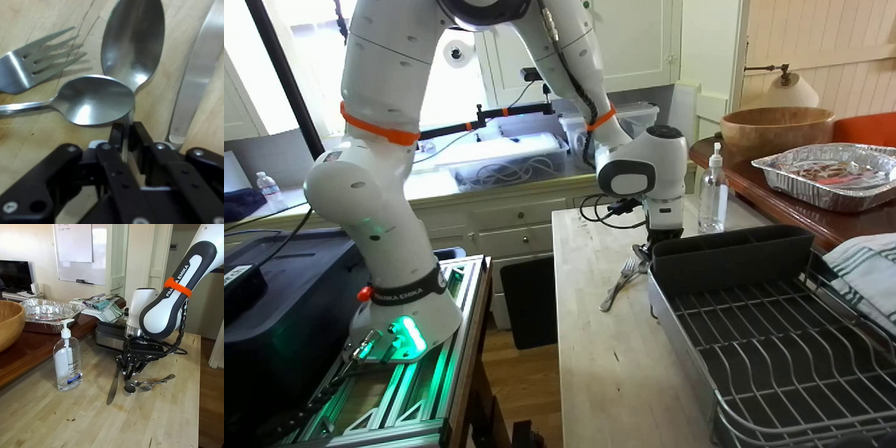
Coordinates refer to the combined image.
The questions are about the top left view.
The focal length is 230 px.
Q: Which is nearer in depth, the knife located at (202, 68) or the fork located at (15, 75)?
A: The fork is nearer.
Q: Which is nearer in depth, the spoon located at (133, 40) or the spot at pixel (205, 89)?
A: The spoon located at (133, 40) is nearer.
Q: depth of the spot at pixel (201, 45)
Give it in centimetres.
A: Close to 18.3 centimetres.
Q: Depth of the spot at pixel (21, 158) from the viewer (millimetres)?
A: 166 millimetres.
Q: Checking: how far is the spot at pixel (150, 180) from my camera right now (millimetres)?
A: Somewhere near 133 millimetres.
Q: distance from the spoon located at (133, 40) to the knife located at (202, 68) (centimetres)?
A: About 6.2 centimetres, straight-line.
